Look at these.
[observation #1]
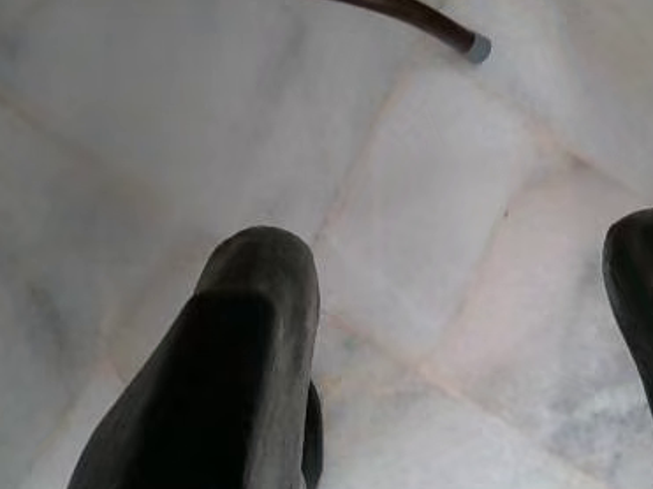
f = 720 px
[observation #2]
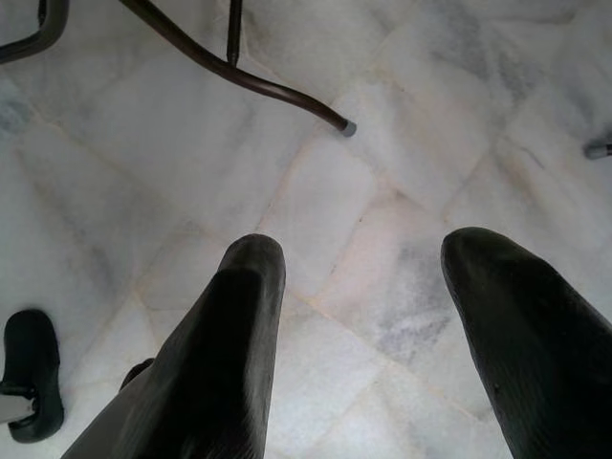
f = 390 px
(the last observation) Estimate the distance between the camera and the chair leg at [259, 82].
Maybe 54.1 cm.

